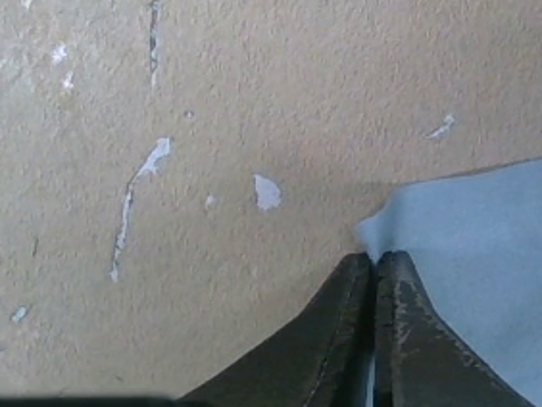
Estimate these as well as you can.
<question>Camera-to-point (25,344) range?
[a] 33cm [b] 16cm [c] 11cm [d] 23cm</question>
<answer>b</answer>
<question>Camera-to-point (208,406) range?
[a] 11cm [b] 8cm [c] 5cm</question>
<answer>b</answer>
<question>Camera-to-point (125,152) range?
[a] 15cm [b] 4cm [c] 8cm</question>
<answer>a</answer>
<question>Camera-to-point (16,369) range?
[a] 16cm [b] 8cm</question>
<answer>a</answer>
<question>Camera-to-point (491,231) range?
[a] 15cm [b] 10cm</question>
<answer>a</answer>
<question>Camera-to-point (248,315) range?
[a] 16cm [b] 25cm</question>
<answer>a</answer>
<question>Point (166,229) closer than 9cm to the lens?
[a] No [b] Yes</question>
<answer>a</answer>
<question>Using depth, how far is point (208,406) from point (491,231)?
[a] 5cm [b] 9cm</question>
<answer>b</answer>
